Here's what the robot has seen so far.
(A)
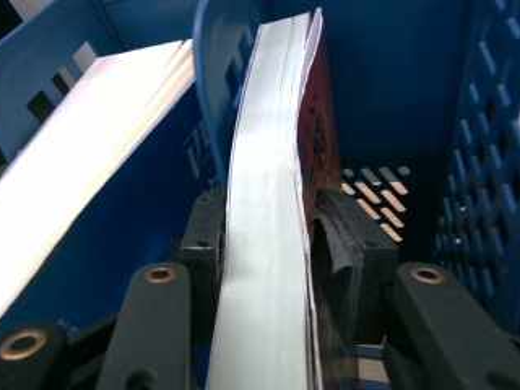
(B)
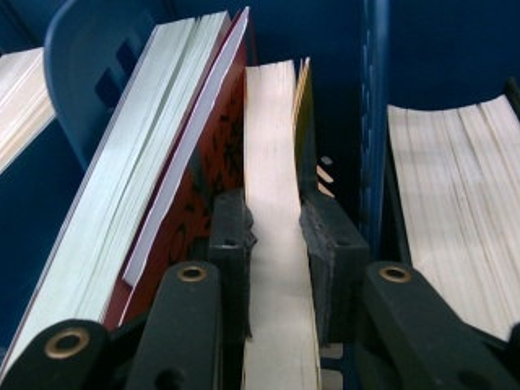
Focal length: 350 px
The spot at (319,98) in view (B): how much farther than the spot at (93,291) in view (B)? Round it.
about 11cm

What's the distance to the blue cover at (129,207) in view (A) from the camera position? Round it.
about 11cm

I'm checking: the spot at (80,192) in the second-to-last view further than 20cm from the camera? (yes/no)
no

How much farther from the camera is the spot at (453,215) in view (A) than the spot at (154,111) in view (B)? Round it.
8cm

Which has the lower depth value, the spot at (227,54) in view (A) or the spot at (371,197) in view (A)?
the spot at (227,54) in view (A)

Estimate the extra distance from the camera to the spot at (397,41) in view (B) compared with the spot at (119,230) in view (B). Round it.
about 7cm

